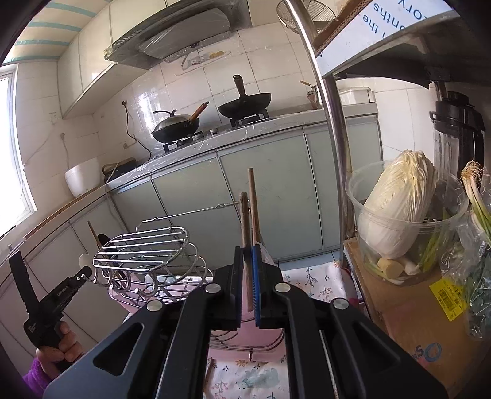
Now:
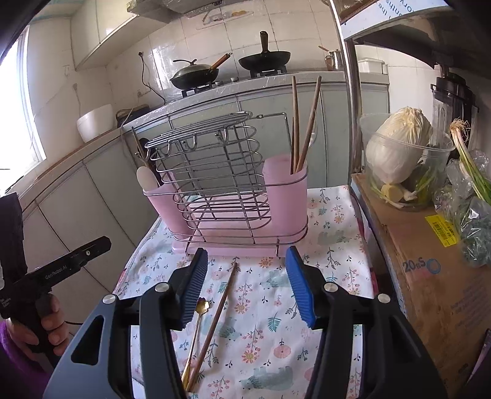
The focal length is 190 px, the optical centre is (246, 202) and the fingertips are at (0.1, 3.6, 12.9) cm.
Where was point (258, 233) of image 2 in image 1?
[228, 343]
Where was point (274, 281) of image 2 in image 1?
[250, 382]
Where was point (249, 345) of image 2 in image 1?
out of view
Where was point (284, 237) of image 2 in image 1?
[257, 346]
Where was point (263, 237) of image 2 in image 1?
[234, 346]
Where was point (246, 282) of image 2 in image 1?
[222, 379]
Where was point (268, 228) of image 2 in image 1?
[237, 340]
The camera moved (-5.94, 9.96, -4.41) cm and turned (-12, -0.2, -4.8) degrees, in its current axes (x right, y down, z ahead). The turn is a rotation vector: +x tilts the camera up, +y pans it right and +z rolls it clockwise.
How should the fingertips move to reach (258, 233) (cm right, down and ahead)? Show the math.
In image 1: (228, 343)
Lens distortion: too large to triangulate
Depth ≈ 30.6 cm
Right of the camera = (x − centre x) × depth ÷ focal length = (258 − 246) × 30.6 ÷ 190 = 1.9 cm
Down from the camera = (y − centre y) × depth ÷ focal length = (233 − 202) × 30.6 ÷ 190 = 5.0 cm
Offset = (right, down, depth) − fingertips = (1.9, 5.0, 30.6) − (0.1, 3.6, 12.9) = (1.8, 1.4, 17.7) cm
Between the fingers? no
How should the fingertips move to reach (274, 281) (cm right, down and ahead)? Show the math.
In image 1: (250, 382)
Lens distortion: too large to triangulate
Depth ≈ 28.7 cm
Right of the camera ≈ 4.5 cm
Down from the camera ≈ 12.9 cm
Offset = (right, down, depth) − fingertips = (4.5, 12.9, 28.7) − (0.1, 3.6, 12.9) = (4.4, 9.3, 15.8) cm
Between the fingers? no
